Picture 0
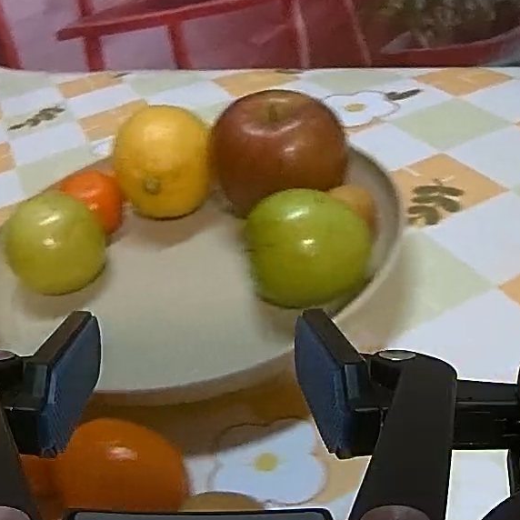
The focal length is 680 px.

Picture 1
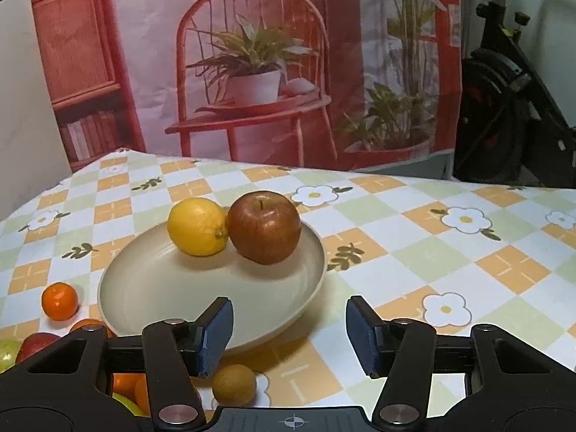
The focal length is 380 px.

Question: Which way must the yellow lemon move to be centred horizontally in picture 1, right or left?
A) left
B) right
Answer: B

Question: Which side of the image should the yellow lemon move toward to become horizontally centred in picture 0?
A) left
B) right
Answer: B

